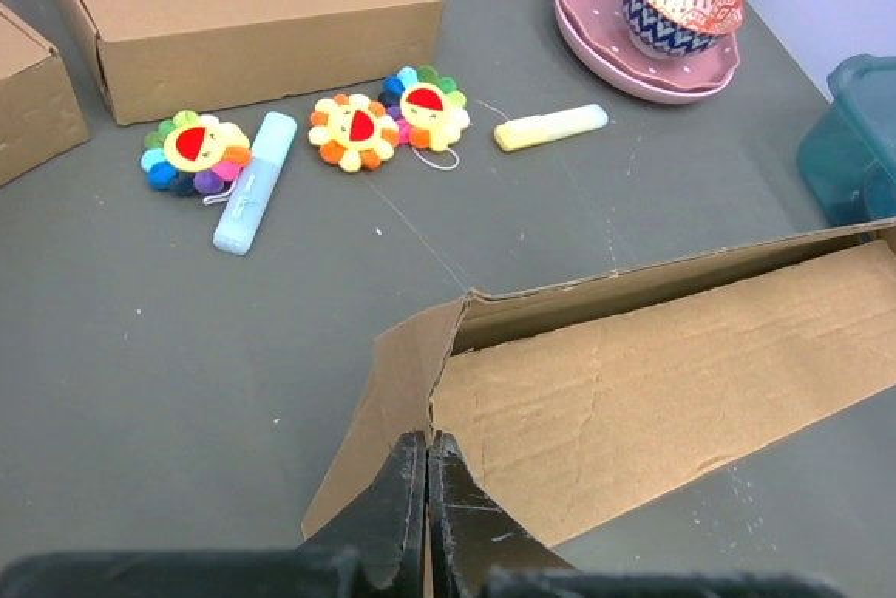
**Does the flower toy seen at (357, 138) fit in 5cm of space side to side? (Y/N)**
N.

**Give the 3D distance separating the flower toy seen at (357, 138) and the cardboard seen at (590, 394).**
Roughly 31.6cm.

**For this photo, is the cardboard seen at (590, 394) or the flower toy seen at (357, 138) closer to the camera?**
The cardboard.

**What's the distance from my viewpoint to the box seen at (164, 57)?**
Roughly 38.7cm.

